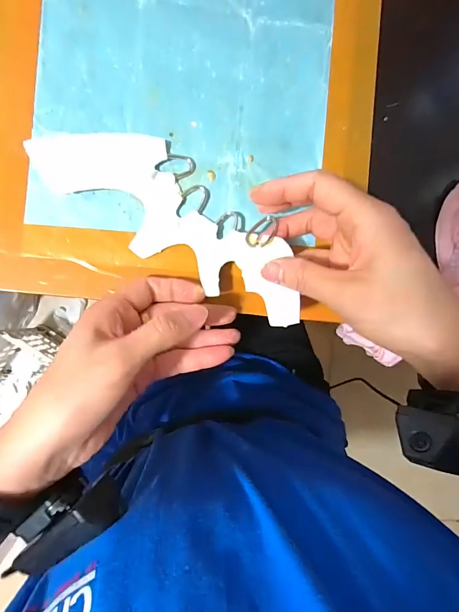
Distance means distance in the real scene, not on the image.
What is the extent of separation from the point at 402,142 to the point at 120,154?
0.276m

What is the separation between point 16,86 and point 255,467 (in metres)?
0.320

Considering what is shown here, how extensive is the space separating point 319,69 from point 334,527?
0.325m

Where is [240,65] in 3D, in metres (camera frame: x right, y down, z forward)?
(0.008, -0.189, 0.273)

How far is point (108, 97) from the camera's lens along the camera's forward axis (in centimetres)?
26.1

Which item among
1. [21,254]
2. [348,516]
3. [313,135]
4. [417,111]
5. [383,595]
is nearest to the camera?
[383,595]

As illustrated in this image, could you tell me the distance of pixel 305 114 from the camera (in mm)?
279

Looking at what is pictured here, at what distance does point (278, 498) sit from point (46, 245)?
0.760 ft

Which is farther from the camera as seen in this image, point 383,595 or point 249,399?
point 249,399

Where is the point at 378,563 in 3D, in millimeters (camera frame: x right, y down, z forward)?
(74, 128, 173)

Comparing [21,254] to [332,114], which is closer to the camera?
[21,254]

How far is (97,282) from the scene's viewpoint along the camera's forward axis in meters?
0.258

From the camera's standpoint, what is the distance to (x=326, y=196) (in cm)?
20.2

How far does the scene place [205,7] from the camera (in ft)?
0.883

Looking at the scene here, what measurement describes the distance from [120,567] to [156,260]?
7.37 inches

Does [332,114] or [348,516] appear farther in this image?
[332,114]

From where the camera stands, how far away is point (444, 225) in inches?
11.57

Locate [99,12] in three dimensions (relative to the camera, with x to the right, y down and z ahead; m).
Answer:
(-0.097, -0.219, 0.259)

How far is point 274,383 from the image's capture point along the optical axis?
416 mm

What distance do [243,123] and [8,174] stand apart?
0.179 meters

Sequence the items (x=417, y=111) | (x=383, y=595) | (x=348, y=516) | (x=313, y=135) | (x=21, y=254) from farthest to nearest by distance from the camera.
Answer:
1. (x=417, y=111)
2. (x=313, y=135)
3. (x=21, y=254)
4. (x=348, y=516)
5. (x=383, y=595)

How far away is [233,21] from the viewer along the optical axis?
0.891ft

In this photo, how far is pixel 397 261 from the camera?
0.182 metres
